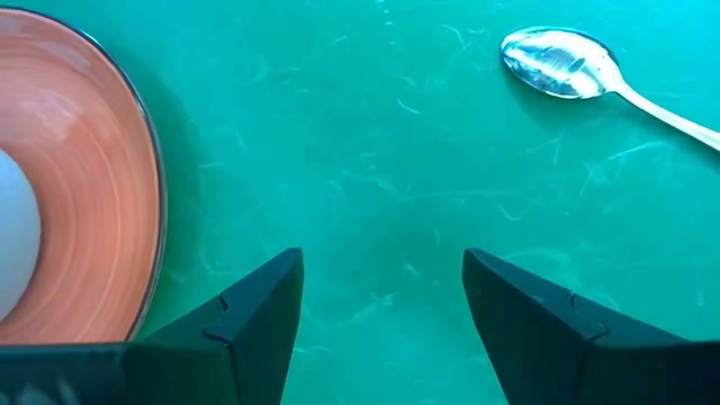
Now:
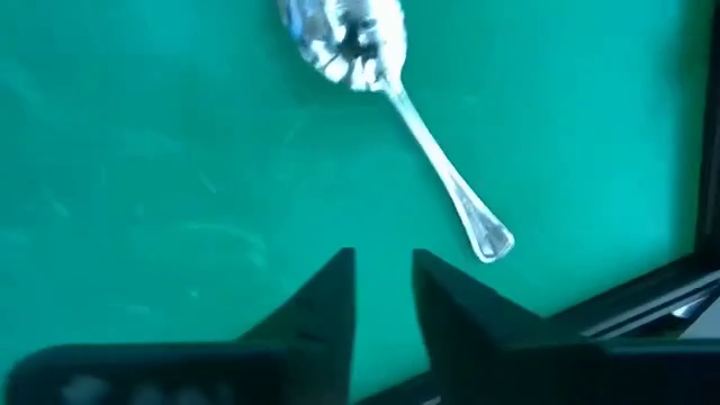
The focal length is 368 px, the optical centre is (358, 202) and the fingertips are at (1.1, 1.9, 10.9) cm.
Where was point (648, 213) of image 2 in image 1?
out of view
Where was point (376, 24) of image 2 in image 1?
[585, 60]
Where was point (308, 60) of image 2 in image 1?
[542, 90]
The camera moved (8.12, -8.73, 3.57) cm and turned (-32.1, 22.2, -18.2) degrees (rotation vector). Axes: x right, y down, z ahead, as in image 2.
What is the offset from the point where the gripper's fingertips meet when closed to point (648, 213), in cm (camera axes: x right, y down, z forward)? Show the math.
In image 1: out of view, so can't triangulate
Depth ≈ 21.6 cm
Right of the camera ≈ 17.2 cm
Down from the camera ≈ 0.6 cm
Offset = (right, down, depth) - fingertips = (17.2, 0.6, 21.6) - (1.1, 1.9, 10.9) = (16.1, -1.3, 10.7) cm
Between the fingers? no
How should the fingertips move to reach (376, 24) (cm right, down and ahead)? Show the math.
In image 1: (585, 60)
Lens distortion: small
With the camera's turn undone = (585, 60) rotated by (32.1, -22.2, 18.2) degrees = (538, -119)
Parallax in x = 538 - 376 = 162 px
Pixels from centre = 538 - 358 = 180 px
Depth = (focal length × move right - pixels from centre × move ahead) / parallax = (368 × 8.12 - 180 × 3.57) / 162 = (2988.16 - 642.6) / 162 = 2345.56 / 162 = 14.5 cm
Right of the camera = (x - centre x) × depth / focal length = (376 - 358) × 14.5 / 368 = 0.7 cm
Down from the camera = (y - centre y) × depth / focal length = (24 - 202) × 14.5 / 368 = -7.0 cm
Offset = (right, down, depth) - fingertips = (0.7, -7.0, 14.5) - (1.1, 1.9, 10.9) = (-0.4, -8.9, 3.6) cm
Between the fingers? no
